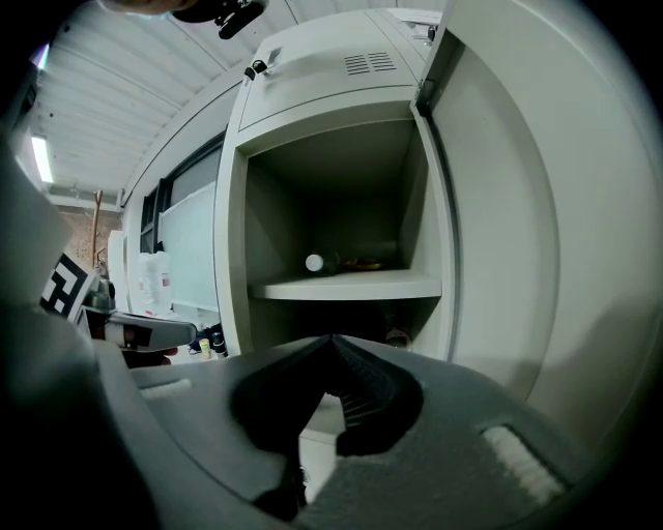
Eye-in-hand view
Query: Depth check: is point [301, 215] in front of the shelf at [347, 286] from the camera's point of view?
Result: nope
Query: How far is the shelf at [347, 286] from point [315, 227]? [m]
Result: 0.371 meters
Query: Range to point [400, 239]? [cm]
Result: 41.5 centimeters
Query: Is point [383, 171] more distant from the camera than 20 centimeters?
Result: yep
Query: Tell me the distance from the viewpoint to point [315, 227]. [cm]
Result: 52.7 centimeters
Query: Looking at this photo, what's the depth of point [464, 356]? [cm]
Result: 9.8 centimeters
